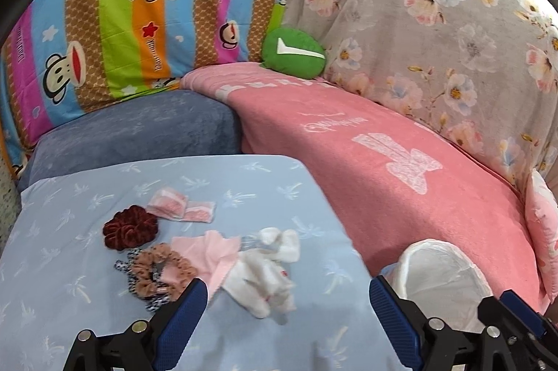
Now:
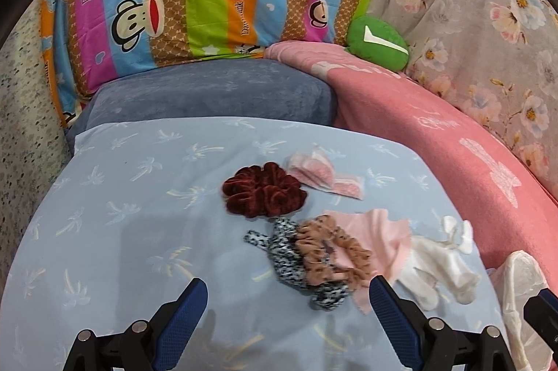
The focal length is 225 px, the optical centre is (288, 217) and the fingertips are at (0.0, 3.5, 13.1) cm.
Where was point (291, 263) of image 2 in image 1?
[135, 282]
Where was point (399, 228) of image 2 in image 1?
[233, 244]
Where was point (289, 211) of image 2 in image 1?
[143, 242]
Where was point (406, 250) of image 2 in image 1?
[228, 265]
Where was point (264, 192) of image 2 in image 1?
[121, 231]
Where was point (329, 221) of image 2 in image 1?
[162, 247]
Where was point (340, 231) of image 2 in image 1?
[174, 254]
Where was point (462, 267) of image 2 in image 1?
[276, 276]
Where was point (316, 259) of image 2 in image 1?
[143, 278]
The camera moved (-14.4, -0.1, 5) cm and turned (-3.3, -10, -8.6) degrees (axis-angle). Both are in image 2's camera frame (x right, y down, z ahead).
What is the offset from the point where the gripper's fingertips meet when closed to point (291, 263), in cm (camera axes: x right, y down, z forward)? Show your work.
Same point in image 1: (135, 282)
Lens distortion: too large to triangulate
Depth ≈ 18.2 cm
Right of the camera = (x − centre x) × depth ÷ focal length = (291 − 288) × 18.2 ÷ 225 = 0.2 cm
Down from the camera = (y − centre y) × depth ÷ focal length = (263 − 217) × 18.2 ÷ 225 = 3.7 cm
Offset = (right, down, depth) − fingertips = (0.2, 3.7, 18.2) − (0.0, 3.5, 13.1) = (0.2, 0.2, 5.1) cm
Between the fingers? no
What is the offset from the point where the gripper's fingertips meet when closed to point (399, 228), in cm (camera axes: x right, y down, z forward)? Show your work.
Same point in image 1: (233, 244)
Lens distortion: too large to triangulate
Depth ≈ 21.5 cm
Right of the camera ≈ 11.6 cm
Down from the camera ≈ 1.2 cm
Offset = (right, down, depth) − fingertips = (11.6, 1.2, 21.5) − (0.0, 3.5, 13.1) = (11.6, -2.3, 8.4) cm
Between the fingers? no
